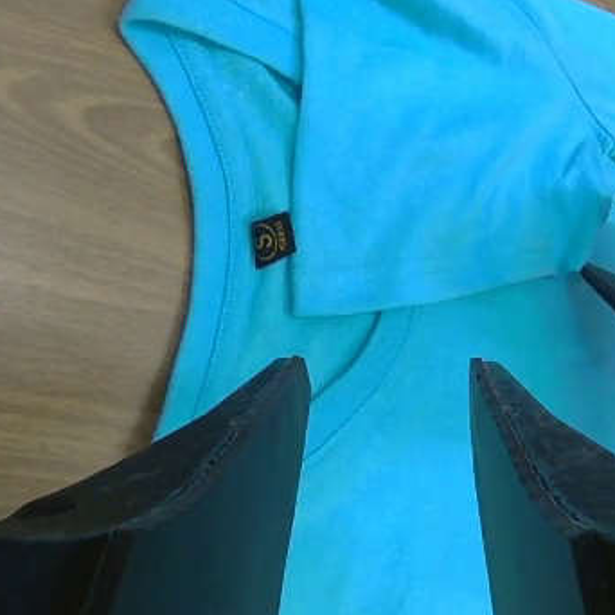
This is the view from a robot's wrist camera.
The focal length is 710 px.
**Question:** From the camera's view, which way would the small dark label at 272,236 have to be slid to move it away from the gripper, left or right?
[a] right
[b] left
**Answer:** b

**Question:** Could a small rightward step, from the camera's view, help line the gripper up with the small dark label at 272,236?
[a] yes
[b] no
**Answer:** b

